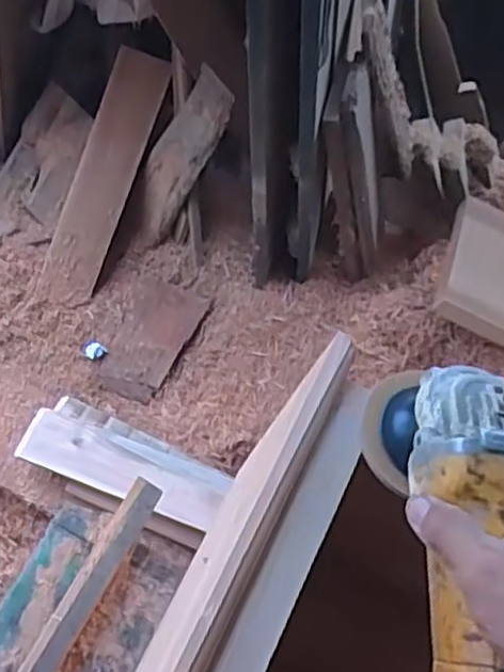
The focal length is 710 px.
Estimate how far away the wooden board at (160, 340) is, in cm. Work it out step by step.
Opposite edges: (178, 286), (123, 397)
Real size ≈ 24.6 cm
Apparent size = √((178 − 123)² + (397 − 286)²) = 124 px
Distance from the camera = focal length × real size / apparent size = 710 × 24.6 / 124 = 140.9 cm
